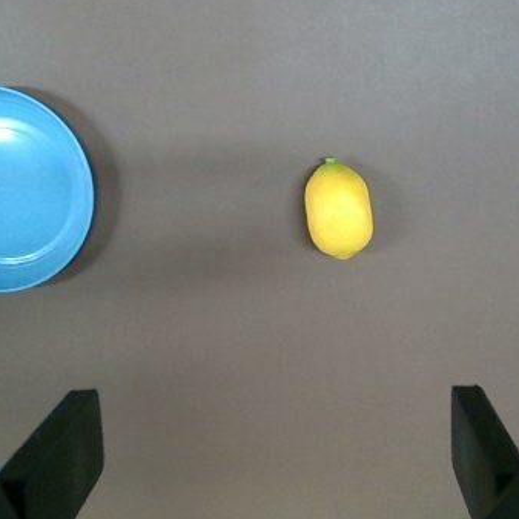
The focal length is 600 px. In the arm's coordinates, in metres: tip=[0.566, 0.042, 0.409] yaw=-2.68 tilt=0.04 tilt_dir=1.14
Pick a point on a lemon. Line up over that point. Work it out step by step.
Lemon: pixel (338, 203)
Going straight down, the gripper lands at: (315, 186)
Gap right in the image ≈ 0.020 m
Gap up in the image ≈ -0.013 m
Image right, in the arm's axes = (cos(yaw), sin(yaw)) = (cos(-2.68), sin(-2.68)) = (-0.895, -0.445)
Image up, in the arm's axes = (-sin(yaw), cos(yaw)) = (0.445, -0.895)
Move = gap right * image right + gap up * image up = 0.020 * (-0.895, -0.445) + (-0.013) * (0.445, -0.895) = (-0.024, 0.003) m
Target = tip + move = (0.566, 0.042) + (-0.024, 0.003) = (0.542, 0.045) m
Length of the move = sqrt((-0.024)^2 + 0.003^2) = 0.024 m
Lined up to begin with (within 0.02 m)? 0.024 >= 0.02, so no
